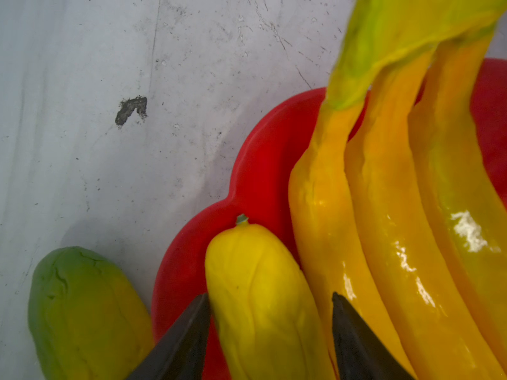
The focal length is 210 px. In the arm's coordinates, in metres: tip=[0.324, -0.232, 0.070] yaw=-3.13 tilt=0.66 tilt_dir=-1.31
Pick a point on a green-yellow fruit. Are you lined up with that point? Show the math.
Green-yellow fruit: pixel (81, 313)
Where the gripper would land, going straight down: (270, 310)
Error right in the picture ~ -0.109 m
Error up in the picture ~ -0.011 m
Picture right, in the arm's axes = (cos(yaw), sin(yaw)) = (cos(-3.13), sin(-3.13)) = (-1.000, -0.012)
Picture up, in the arm's axes = (-sin(yaw), cos(yaw)) = (0.012, -1.000)
Move = error right * picture right + error up * picture up = -0.109 * (-1.000, -0.012) + (-0.011) * (0.012, -1.000) = (0.109, 0.012) m
Target = tip + move = (0.324, -0.232) + (0.109, 0.012) = (0.433, -0.220) m
Distance to move = sqrt(0.109**2 + 0.012**2) = 0.110 m
Lined up (within 0.02 m)? 0.110 >= 0.02, so no
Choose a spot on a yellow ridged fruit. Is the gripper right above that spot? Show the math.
Yellow ridged fruit: pixel (262, 296)
Where the gripper would land, going straight down: (270, 310)
Error right in the picture ~ -0.001 m
Error up in the picture ~ 0.009 m
Picture right, in the arm's axes = (cos(yaw), sin(yaw)) = (cos(-3.13), sin(-3.13)) = (-1.000, -0.012)
Picture up, in the arm's axes = (-sin(yaw), cos(yaw)) = (0.012, -1.000)
Move = error right * picture right + error up * picture up = -0.001 * (-1.000, -0.012) + 0.009 * (0.012, -1.000) = (0.001, -0.009) m
Target = tip + move = (0.324, -0.232) + (0.001, -0.009) = (0.325, -0.241) m
Distance to move = sqrt(0.001**2 + (-0.009)**2) = 0.009 m
Lined up (within 0.02 m)? 0.009 < 0.02, so yes
